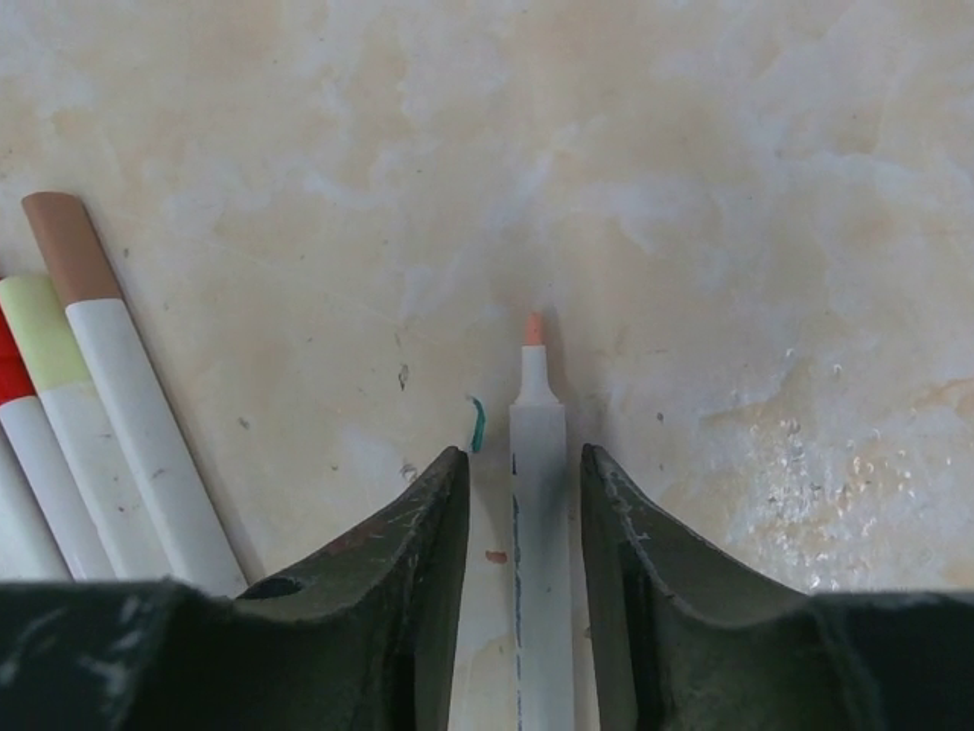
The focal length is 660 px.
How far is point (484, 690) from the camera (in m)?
0.153
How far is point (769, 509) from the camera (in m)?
0.149
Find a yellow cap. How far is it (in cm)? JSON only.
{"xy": [25, 293], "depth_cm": 16.2}
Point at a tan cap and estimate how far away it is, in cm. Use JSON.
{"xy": [66, 236], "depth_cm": 16.0}
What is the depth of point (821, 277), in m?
0.150
